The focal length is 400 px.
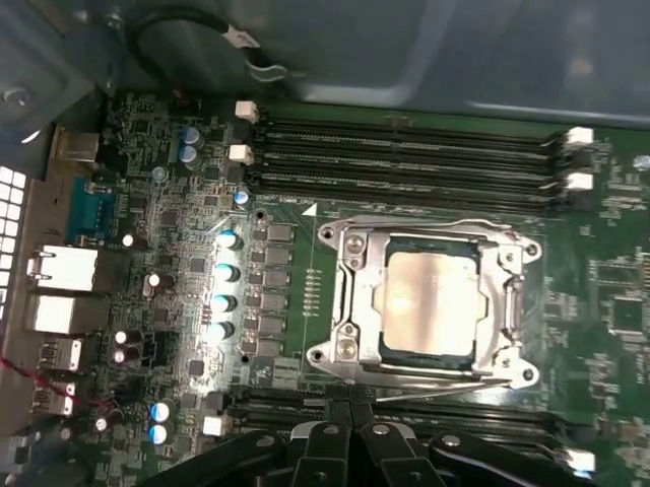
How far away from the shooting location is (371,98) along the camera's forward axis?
0.634 ft

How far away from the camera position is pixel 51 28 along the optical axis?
0.403 feet

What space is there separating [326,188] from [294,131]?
0.104 ft

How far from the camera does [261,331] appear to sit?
176 millimetres

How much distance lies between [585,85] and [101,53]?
0.631 feet

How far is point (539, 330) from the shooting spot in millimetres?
182

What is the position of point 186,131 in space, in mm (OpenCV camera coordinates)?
(-64, -55, 186)

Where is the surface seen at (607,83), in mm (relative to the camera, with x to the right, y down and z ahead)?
(116, -67, 162)

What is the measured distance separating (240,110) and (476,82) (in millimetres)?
103

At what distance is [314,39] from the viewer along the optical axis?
15.5 centimetres

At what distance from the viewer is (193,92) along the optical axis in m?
0.196

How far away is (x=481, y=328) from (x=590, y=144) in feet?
0.346

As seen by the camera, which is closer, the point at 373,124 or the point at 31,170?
the point at 31,170

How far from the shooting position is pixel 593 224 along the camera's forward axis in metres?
0.187

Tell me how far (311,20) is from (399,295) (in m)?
0.115

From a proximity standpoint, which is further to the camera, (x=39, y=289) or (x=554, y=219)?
(x=554, y=219)

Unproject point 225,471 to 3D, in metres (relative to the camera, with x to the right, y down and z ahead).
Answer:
(-0.023, 0.052, 0.094)

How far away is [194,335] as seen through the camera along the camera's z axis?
0.601 feet

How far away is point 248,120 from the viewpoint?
0.594 ft

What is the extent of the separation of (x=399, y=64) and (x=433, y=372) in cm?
13.3

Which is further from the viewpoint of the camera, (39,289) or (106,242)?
(106,242)
